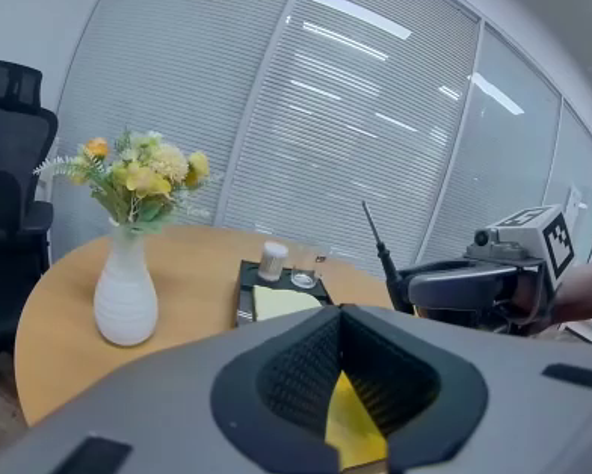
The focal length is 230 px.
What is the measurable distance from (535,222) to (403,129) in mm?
1041

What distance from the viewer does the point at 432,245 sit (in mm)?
1211

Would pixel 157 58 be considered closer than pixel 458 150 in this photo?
Yes

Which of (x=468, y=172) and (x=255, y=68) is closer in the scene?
(x=255, y=68)

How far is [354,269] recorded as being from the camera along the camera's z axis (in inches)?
37.11

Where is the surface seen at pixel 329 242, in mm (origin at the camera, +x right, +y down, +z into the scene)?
(172, 30, 1164)

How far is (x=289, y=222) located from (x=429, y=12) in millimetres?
1437

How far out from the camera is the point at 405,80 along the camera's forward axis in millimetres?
889

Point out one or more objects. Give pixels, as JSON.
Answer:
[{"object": "open yellow box", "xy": [354, 418]}, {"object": "black-handled screwdriver", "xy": [381, 245]}]

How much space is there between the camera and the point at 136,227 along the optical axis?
285 mm

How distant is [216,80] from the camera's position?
34.28 inches

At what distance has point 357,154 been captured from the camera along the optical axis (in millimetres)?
1015

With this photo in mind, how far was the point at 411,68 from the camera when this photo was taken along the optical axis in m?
0.864

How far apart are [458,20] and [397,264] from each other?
156.3 cm

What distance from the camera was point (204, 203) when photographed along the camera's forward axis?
1065 mm

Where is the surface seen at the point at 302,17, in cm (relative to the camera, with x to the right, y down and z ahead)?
(-0.8, -102.3, 76.9)

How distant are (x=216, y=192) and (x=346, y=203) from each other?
62.8 cm

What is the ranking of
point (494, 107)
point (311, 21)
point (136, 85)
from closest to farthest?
point (311, 21) → point (136, 85) → point (494, 107)
